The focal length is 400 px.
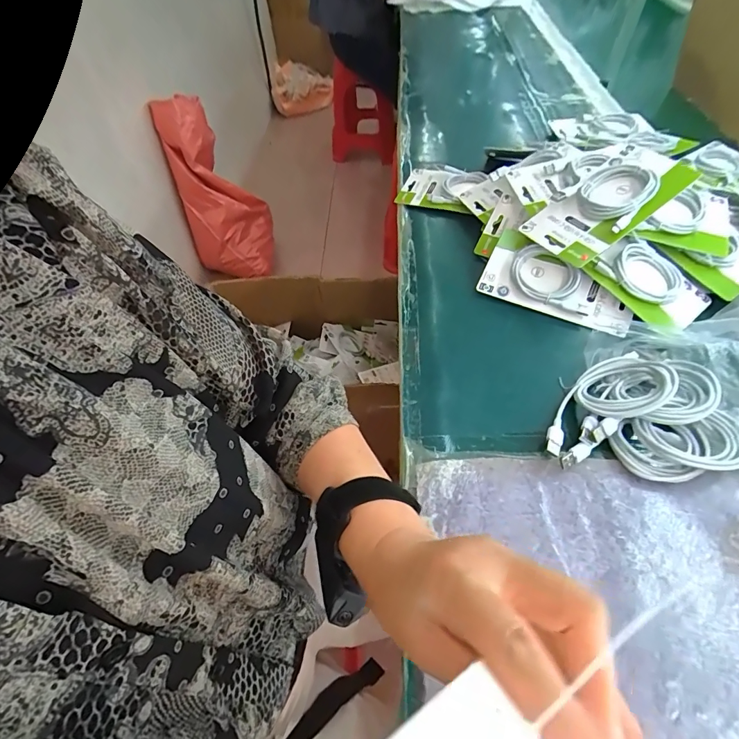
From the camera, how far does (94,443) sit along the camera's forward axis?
0.182 m

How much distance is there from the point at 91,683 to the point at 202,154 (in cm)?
164.4

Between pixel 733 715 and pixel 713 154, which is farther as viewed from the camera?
pixel 713 154

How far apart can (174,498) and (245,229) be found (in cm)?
157.8

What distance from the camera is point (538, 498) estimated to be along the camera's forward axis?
356 mm

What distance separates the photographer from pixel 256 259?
1.613 meters

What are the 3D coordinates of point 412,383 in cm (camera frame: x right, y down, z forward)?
(4.6, 1.5, 43.9)

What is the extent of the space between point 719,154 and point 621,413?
0.601m

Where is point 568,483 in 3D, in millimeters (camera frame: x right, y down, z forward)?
(179, 103, 364)

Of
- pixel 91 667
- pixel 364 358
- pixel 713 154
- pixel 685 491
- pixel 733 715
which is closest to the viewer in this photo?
pixel 91 667

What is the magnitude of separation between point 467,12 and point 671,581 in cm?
164.2

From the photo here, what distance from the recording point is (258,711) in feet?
0.894

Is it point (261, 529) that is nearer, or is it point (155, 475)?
point (155, 475)

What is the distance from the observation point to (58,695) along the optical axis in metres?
0.174

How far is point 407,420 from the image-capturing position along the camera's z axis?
0.417m

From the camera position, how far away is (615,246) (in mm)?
477

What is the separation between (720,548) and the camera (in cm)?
32.5

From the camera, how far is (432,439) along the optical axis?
401 millimetres

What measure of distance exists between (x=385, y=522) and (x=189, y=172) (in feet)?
5.126

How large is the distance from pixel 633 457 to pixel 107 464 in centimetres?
40.4

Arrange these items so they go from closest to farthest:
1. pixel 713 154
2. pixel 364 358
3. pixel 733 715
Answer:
pixel 733 715
pixel 713 154
pixel 364 358

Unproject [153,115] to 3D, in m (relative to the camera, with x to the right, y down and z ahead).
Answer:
(-0.710, -0.835, 1.328)

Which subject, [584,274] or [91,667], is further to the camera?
[584,274]
